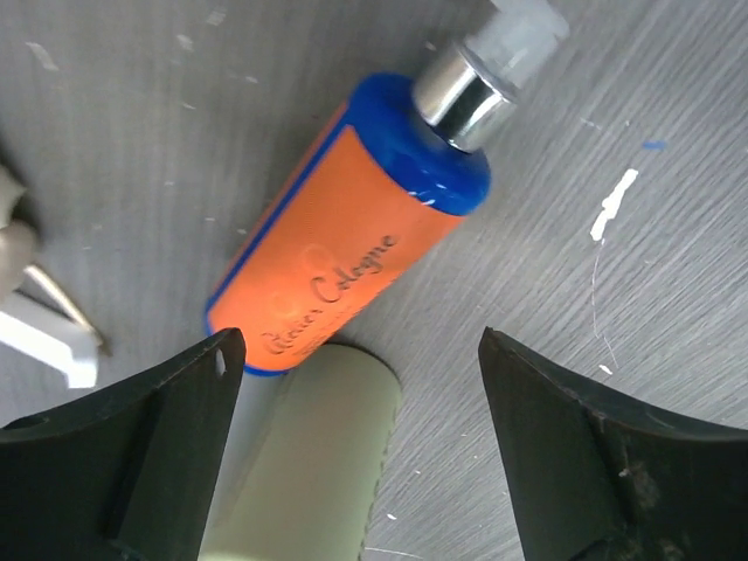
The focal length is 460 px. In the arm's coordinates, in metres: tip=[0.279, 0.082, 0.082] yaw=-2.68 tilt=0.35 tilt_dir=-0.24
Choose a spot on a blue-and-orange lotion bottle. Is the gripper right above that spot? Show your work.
Blue-and-orange lotion bottle: at (395, 170)
Going straight down, the gripper lands at: (380, 294)
Offset right in the picture ≈ 0.005 m
Offset up in the picture ≈ 0.050 m
Picture right, in the arm's axes = (cos(yaw), sin(yaw)) = (cos(-2.68), sin(-2.68)) = (-0.895, -0.445)
Picture up, in the arm's axes = (-sin(yaw), cos(yaw)) = (0.445, -0.895)
Move = offset right · picture right + offset up · picture up = 0.005 · (-0.895, -0.445) + 0.050 · (0.445, -0.895) = (0.018, -0.047) m
Target = tip + move = (0.279, 0.082) + (0.018, -0.047) = (0.297, 0.035) m
Length of the move = √(0.018² + (-0.047)²) = 0.050 m
Lined up (within 0.02 m)? 0.050 ≥ 0.02, so no
